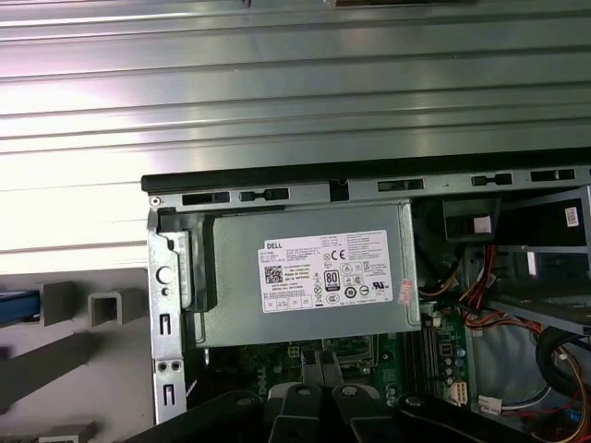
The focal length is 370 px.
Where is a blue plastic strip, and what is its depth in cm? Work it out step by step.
Location: (18, 305)
Edge pixels: (18, 292), (21, 321)
Size in pixels = √((21 − 18)² + (321 − 292)²) = 29 px
True size ≈ 2.5 cm
Distance from the camera = focal length × true size ÷ size in pixels = 370 × 2.5 ÷ 29 = 31.9 cm
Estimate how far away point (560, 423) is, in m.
0.356
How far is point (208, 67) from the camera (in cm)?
38.5
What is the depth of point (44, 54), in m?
0.382
